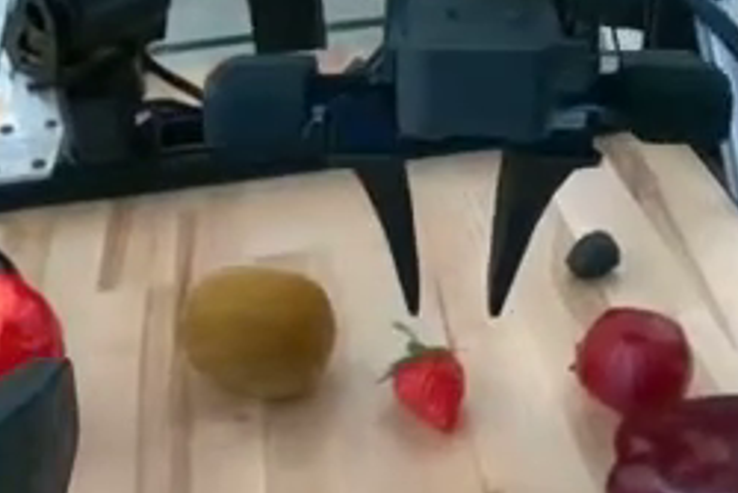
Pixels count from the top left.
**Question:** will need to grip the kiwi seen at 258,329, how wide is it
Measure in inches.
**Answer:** 2.8 in

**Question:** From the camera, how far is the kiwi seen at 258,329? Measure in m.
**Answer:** 0.422 m

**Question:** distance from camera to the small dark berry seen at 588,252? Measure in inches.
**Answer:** 19.4 in

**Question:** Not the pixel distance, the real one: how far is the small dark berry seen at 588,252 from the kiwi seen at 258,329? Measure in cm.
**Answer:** 18.2 cm

